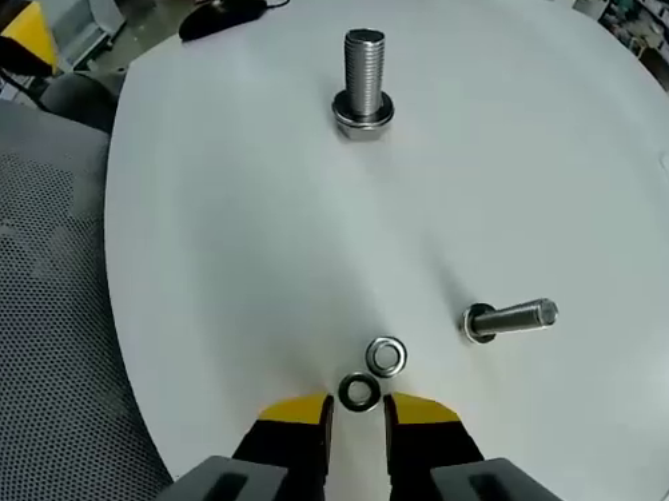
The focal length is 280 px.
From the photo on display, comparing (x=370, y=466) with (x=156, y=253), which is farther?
(x=156, y=253)

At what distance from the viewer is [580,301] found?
0.410 ft

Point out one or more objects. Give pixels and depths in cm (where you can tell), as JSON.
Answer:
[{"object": "white round table", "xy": [235, 222], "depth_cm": 15.4}, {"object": "thick threaded stud", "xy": [362, 80], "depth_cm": 12.6}, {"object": "thinner bolt", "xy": [510, 318], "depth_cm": 9.0}, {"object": "black mouse", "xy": [222, 10]}, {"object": "mesh chair", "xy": [22, 327]}]

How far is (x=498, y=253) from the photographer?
139 mm

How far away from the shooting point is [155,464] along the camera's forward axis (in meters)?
0.110

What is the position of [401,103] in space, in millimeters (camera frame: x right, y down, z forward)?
(46, -105, 176)

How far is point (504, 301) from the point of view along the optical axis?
0.130m

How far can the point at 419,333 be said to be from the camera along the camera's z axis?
0.129 meters

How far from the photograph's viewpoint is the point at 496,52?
7.96 inches

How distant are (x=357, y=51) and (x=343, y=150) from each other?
6.5 centimetres

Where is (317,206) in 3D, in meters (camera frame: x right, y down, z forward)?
(-0.010, -0.024, 0.153)

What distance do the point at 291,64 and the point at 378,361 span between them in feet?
0.756

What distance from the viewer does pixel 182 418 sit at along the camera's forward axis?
121 mm

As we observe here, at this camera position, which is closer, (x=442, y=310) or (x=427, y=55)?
(x=442, y=310)

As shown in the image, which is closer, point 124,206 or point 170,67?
point 124,206

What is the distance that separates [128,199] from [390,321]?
0.201 metres

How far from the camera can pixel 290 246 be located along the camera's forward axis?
0.147 m

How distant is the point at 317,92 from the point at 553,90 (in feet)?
0.782
